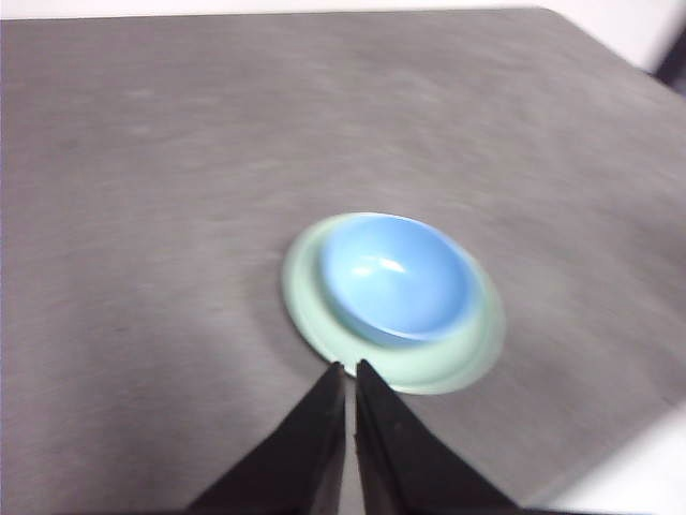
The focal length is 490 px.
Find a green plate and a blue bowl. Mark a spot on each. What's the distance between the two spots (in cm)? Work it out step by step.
Green plate: pixel (312, 312), depth ≈ 44.4 cm
Blue bowl: pixel (393, 278), depth ≈ 48.2 cm
Offset across the image ≈ 8.3 cm
Depth offset = 48.2 − 44.4 = 3.8 cm
Total distance = √(offset across the image² + depth offset²) = √(8.3² + 3.8²) = 9.1 cm
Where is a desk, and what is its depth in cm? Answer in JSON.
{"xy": [140, 214], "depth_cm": 47.9}
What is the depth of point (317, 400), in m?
0.10
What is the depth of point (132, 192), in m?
0.49
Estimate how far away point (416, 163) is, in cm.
62.6
